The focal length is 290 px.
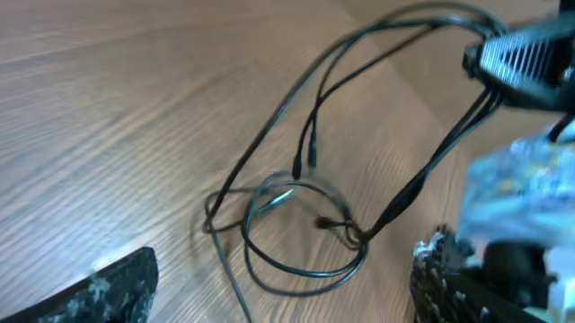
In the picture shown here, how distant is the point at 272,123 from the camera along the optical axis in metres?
0.445

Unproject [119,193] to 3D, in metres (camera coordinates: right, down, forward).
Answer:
(-0.171, 0.032, 0.294)

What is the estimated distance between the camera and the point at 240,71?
47.9 cm

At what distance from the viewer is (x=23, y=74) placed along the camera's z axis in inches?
11.51

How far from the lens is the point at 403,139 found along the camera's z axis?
702 mm

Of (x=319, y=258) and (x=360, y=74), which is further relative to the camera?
(x=360, y=74)

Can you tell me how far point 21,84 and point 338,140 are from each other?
445 mm

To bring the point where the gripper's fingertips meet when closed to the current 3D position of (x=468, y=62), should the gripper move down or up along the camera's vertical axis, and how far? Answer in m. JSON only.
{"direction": "up", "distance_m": 0.102}

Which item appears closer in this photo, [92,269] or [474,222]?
[92,269]

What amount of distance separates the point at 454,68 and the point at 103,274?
94.9cm

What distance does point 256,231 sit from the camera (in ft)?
1.194

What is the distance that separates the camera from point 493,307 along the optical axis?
0.060m

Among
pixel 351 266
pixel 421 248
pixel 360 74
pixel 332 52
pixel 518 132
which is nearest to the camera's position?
pixel 351 266

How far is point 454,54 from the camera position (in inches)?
31.45

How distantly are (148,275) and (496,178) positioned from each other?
107.6 cm

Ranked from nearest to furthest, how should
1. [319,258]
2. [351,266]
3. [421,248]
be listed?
[319,258]
[351,266]
[421,248]

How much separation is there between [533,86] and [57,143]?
1.323ft

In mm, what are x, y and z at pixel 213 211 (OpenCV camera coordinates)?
(-88, 58, 342)

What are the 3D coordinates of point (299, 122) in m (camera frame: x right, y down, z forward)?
(0.019, -0.069, 0.507)

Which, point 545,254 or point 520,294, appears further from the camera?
point 545,254

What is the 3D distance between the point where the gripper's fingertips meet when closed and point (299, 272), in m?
0.294

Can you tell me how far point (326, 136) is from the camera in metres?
0.532

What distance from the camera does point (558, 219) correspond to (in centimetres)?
87.9

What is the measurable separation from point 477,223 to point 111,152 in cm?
111.8

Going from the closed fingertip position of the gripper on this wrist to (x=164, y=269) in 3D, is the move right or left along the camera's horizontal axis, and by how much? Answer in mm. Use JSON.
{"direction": "left", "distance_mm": 121}

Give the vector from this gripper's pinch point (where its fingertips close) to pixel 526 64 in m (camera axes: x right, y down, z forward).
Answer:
(0.161, -0.100, 0.099)

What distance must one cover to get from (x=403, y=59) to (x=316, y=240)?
2.261 ft
